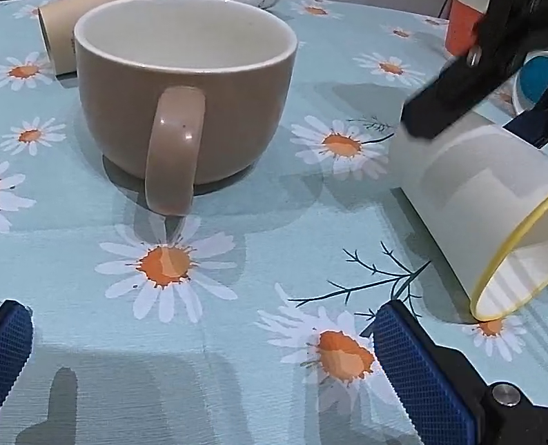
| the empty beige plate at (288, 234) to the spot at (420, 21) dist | No empty beige plate in view. |
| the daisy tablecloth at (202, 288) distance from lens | 15.8 centimetres. |
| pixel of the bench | Bench not found. |
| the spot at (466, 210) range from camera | 15.9 centimetres. |
